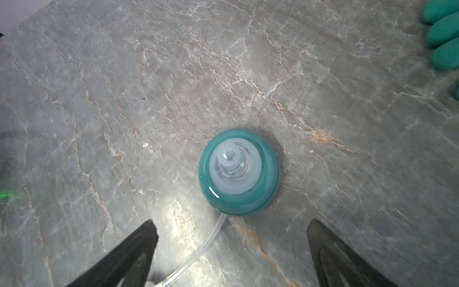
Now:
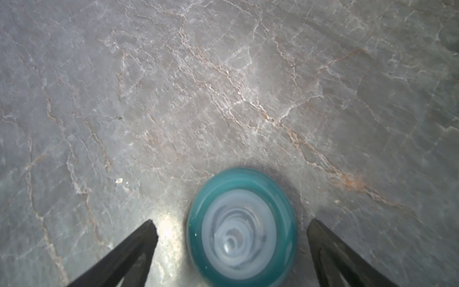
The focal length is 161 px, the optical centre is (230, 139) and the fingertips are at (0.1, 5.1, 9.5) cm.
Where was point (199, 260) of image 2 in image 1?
[206, 188]
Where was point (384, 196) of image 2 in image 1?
[348, 145]
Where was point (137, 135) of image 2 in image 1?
[157, 110]
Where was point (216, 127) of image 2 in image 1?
[219, 101]
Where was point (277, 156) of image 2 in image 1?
[267, 121]
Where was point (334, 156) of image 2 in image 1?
[310, 118]
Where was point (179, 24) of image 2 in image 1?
[188, 23]
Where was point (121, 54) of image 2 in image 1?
[142, 49]
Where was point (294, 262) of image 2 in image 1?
[278, 194]
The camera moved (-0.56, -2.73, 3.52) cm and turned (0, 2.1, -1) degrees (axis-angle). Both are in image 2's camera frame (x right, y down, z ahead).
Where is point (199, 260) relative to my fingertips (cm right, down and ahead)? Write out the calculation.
Same point in image 1: (206, 188)
Lens distortion: small
Corrected for the turn = (206, 188) rotated by (0, -2.1, 1) degrees = (199, 188)
Shift in y = 188 − 260 = -72 px
Pixels from centre = 188 − 139 = 49 px
Depth = (focal length × move down − pixels from centre × move ahead) / shift = (161 × (-2.73) − 49 × 3.52) / (-72) = (-439.53 − 172.48) / (-72) = -612.01 / (-72) = 8.5 cm
Right of the camera ≈ -1.7 cm
Down from the camera ≈ 5.9 cm
Offset = (right, down, depth) − fingertips = (-1.7, 5.9, 8.5) − (0.1, 5.1, 9.5) = (-1.8, 0.8, -1.0) cm
Is that point where the fingertips would close? yes
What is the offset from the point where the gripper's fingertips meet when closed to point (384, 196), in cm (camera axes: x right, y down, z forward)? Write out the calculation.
Same point in image 1: (348, 145)
Lens distortion: small
Corrected for the turn = (348, 145) rotated by (0, -2.1, 1) degrees = (339, 147)
Shift in y = 147 − 196 = -49 px
Pixels from centre = 147 − 139 = 8 px
Depth = (focal length × move down − pixels from centre × move ahead) / shift = (161 × (-2.73) − 8 × 3.52) / (-49) = (-439.53 − 28.16) / (-49) = -467.69 / (-49) = 9.5 cm
Right of the camera ≈ 9.2 cm
Down from the camera ≈ 3.2 cm
Offset = (right, down, depth) − fingertips = (9.2, 3.2, 9.5) − (0.1, 5.1, 9.5) = (9.1, -1.9, 0.0) cm
Is that point where the fingertips would close? no
